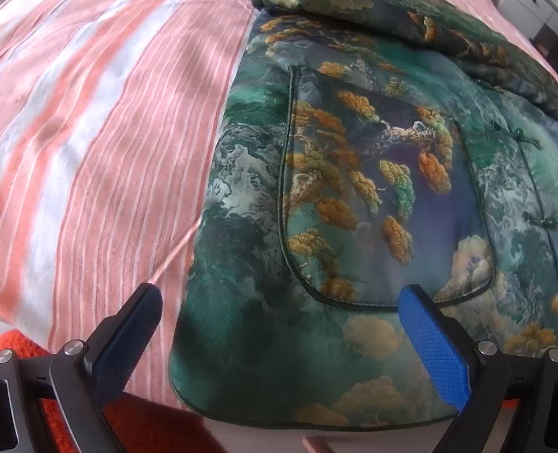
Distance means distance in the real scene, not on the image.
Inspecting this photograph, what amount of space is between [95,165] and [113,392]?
0.14 metres

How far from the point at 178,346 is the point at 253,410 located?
0.04 metres

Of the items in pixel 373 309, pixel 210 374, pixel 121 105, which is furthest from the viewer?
pixel 121 105

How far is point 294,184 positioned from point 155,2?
31.0 cm

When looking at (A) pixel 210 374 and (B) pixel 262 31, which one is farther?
(B) pixel 262 31

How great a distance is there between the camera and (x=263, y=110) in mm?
148

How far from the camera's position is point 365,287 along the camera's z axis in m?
0.12

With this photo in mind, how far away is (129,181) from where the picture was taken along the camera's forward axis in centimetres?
15.2

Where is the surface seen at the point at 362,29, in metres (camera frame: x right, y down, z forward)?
(0.083, -0.194, 0.226)

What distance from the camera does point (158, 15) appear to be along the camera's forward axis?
22.6cm

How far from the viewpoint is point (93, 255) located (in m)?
0.13

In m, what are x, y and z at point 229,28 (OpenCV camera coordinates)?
(-0.049, -0.188, 0.223)

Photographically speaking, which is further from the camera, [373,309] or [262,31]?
[262,31]

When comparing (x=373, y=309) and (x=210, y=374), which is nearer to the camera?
(x=210, y=374)

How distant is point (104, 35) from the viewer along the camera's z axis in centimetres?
20.5

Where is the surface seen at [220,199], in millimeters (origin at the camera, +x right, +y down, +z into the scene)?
(-26, -12, 124)

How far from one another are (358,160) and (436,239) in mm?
63

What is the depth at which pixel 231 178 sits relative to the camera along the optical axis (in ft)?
0.42

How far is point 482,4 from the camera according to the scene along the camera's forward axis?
60.2cm

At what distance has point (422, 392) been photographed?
0.11 m

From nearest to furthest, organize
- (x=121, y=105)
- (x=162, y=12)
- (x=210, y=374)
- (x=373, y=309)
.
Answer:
(x=210, y=374) < (x=373, y=309) < (x=121, y=105) < (x=162, y=12)

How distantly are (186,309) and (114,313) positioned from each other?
5.3 cm

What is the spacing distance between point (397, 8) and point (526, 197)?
0.22m
